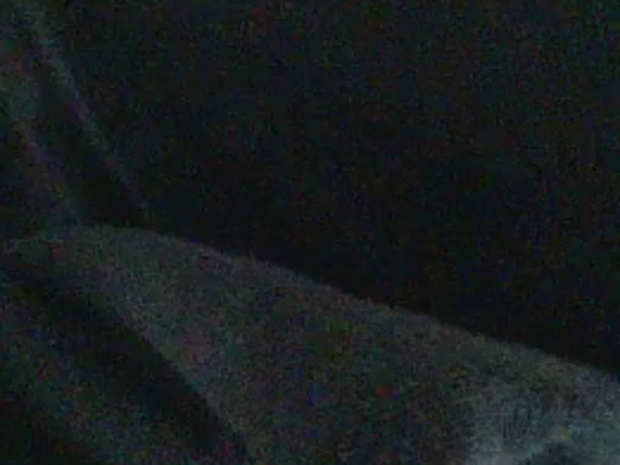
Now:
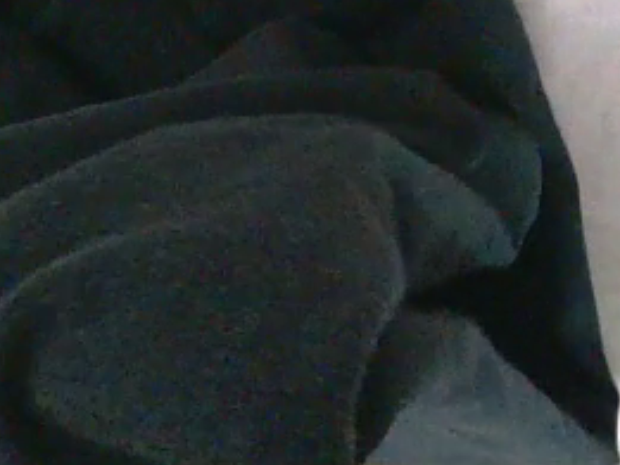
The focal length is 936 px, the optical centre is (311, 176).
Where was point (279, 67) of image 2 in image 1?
out of view
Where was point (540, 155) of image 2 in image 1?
out of view
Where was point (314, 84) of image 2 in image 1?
out of view
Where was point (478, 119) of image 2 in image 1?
out of view
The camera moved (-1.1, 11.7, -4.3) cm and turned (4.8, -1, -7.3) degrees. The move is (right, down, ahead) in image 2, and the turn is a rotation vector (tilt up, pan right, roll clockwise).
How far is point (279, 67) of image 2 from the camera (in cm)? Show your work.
Same point in image 1: out of view, so can't triangulate
Depth by eye ≈ 24.8 cm
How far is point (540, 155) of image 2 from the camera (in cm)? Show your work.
Same point in image 1: out of view, so can't triangulate
Depth by eye ≈ 23.7 cm
